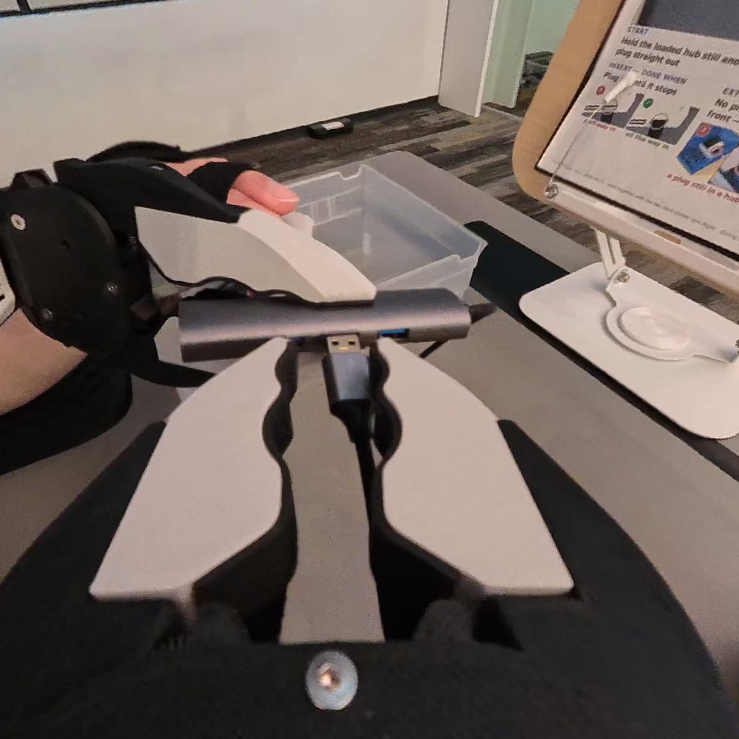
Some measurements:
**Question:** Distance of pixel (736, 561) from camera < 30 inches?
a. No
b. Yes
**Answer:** b. Yes

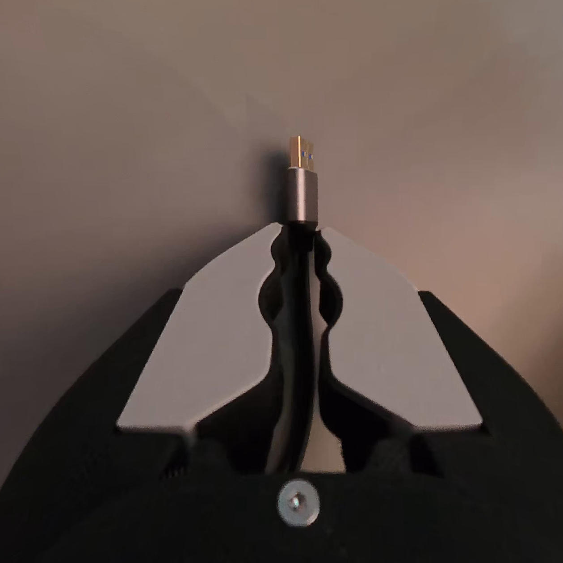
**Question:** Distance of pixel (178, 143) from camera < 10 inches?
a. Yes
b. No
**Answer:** a. Yes

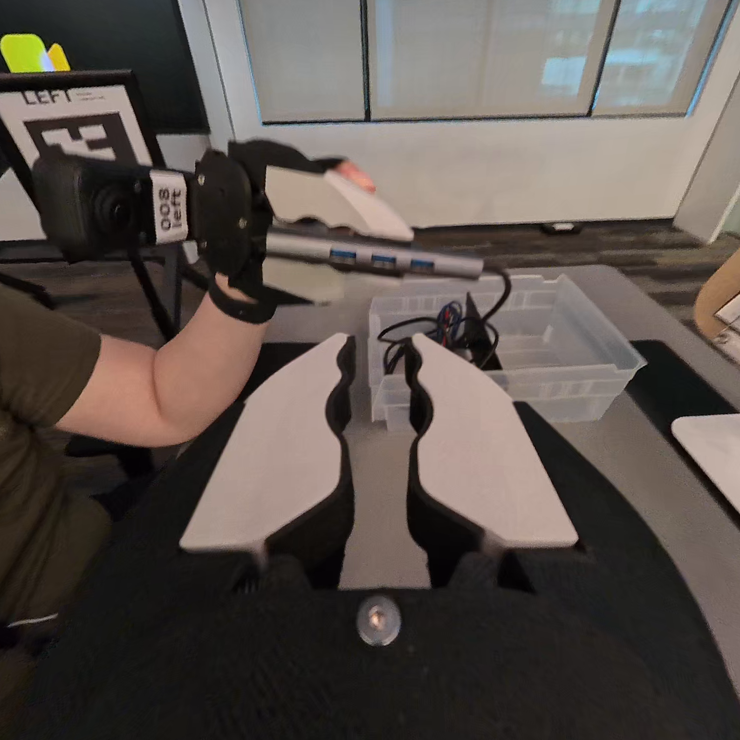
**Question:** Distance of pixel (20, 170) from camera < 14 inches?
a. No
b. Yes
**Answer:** a. No

